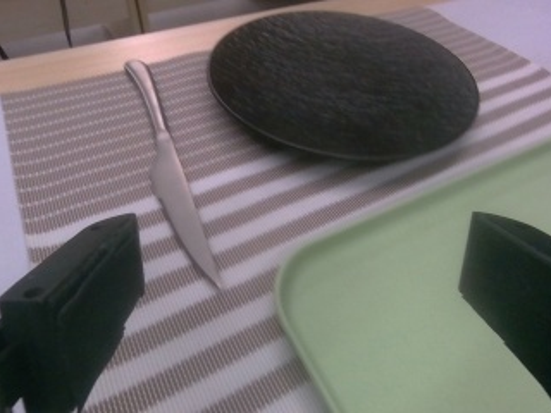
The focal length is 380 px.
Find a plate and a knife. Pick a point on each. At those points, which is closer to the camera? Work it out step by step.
Plate: at (341, 86), depth ≈ 29.8 cm
Knife: at (169, 184), depth ≈ 23.2 cm
Comparison: 23.2 < 29.8
Answer: knife
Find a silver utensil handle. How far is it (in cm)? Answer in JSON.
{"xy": [136, 69], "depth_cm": 30.8}
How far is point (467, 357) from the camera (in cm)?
17.5
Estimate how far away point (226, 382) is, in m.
0.16
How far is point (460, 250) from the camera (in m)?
0.21
